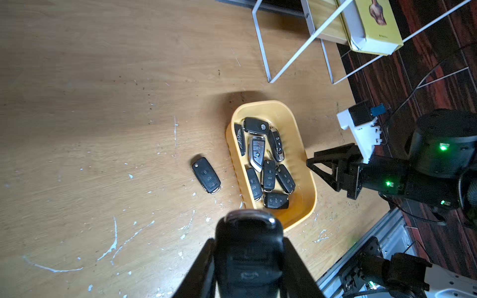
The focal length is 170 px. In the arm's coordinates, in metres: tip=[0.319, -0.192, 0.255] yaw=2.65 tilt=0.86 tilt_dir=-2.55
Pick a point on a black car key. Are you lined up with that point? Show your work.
Black car key: pixel (206, 175)
Spot straight below the gripper: (244, 245)
Error right in the picture ≈ 0.038 m (measured parallel to the ground, though from here the point appears left of the landing spot)
Error up in the picture ≈ 0.066 m
Picture right, in the arm's axes = (cos(yaw), sin(yaw)) = (cos(2.65), sin(2.65)) = (-0.882, 0.472)
Picture up, in the arm's axes = (-sin(yaw), cos(yaw)) = (-0.472, -0.882)
Move = error right × picture right + error up × picture up = 0.038 × (-0.882, 0.472) + 0.066 × (-0.472, -0.882) = (-0.065, -0.040) m
Target = tip + move = (0.319, -0.192) + (-0.065, -0.040) = (0.254, -0.232) m
Distance to move = √((-0.065)² + (-0.040)²) = 0.076 m
Lined up (within 0.02 m)? 0.076 ≥ 0.02, so no
